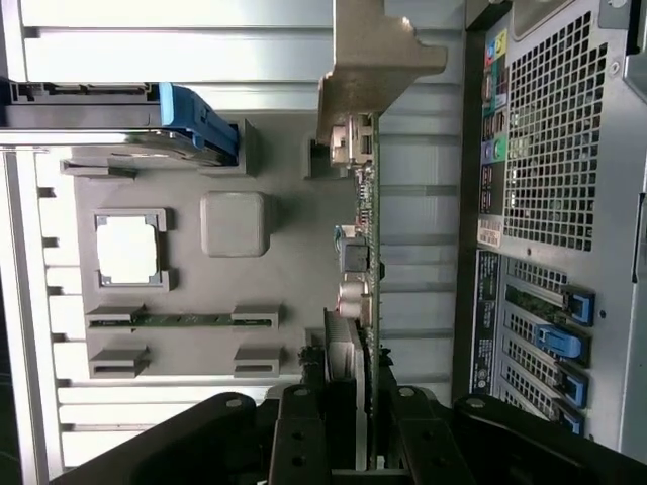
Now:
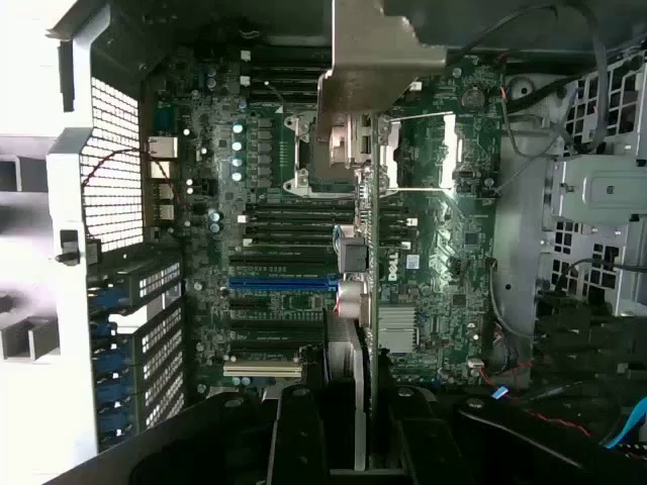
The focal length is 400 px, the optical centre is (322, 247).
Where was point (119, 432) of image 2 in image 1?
hidden
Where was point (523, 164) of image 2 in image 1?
out of view
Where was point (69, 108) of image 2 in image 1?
[638, 49]
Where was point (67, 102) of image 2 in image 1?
[637, 41]
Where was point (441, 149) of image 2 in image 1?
out of view
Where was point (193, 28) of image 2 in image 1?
out of view
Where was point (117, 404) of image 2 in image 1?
hidden
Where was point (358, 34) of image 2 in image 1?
moved
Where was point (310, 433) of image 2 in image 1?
on the gripper
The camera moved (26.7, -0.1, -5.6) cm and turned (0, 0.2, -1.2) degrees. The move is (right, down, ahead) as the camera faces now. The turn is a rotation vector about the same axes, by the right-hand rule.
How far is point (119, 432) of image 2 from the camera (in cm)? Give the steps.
Same point in image 1: hidden, so can't triangulate
Estimated depth ≈ 26.5 cm
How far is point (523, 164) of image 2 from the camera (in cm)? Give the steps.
Same point in image 1: out of view, so can't triangulate
Estimated depth ≈ 36.5 cm
